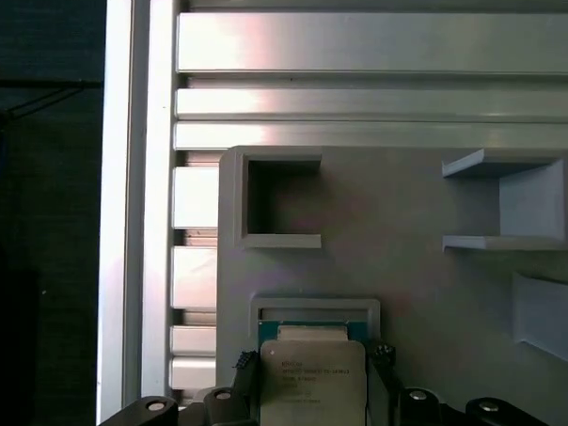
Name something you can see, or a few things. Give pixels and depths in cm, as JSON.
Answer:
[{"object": "cpu", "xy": [311, 386], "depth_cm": 14.8}]

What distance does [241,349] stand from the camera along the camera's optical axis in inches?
6.90

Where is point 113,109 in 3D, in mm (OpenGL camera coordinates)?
(-87, 53, -190)

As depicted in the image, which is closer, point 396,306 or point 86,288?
point 396,306

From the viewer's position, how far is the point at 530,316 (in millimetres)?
164

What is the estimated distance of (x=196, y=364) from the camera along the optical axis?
185mm

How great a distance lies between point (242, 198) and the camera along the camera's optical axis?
0.463 ft

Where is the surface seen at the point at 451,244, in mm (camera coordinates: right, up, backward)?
(76, -14, -167)

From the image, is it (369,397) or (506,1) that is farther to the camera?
(506,1)

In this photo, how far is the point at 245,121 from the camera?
0.190 metres

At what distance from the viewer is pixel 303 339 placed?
15.1 centimetres

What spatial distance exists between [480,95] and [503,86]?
0.52 inches

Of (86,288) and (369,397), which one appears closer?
(369,397)

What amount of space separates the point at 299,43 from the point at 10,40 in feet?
4.165

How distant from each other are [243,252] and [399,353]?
0.088m

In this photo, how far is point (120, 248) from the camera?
0.615 feet

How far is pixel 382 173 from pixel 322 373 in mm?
94

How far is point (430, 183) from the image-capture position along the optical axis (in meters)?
0.177
